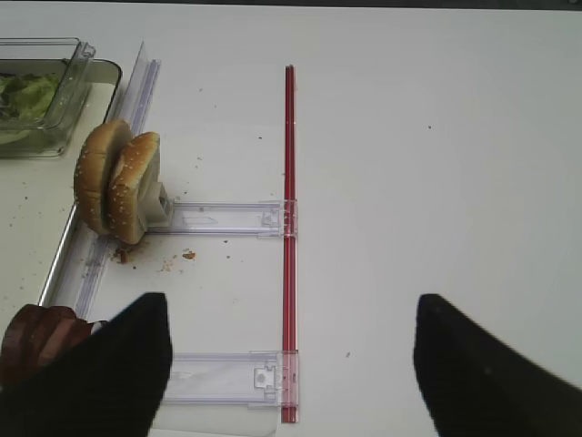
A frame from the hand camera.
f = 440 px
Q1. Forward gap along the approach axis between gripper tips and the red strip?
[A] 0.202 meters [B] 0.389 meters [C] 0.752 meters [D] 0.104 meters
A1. A

